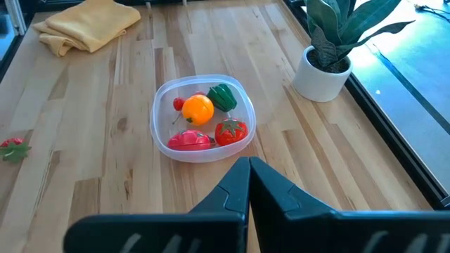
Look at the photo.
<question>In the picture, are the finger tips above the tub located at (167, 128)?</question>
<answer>No</answer>
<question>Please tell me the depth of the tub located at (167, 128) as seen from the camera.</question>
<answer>42.9 centimetres</answer>
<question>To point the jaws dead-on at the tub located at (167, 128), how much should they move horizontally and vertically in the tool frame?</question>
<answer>12.3 centimetres to the left; 9.6 centimetres down</answer>
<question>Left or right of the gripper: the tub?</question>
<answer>Left</answer>
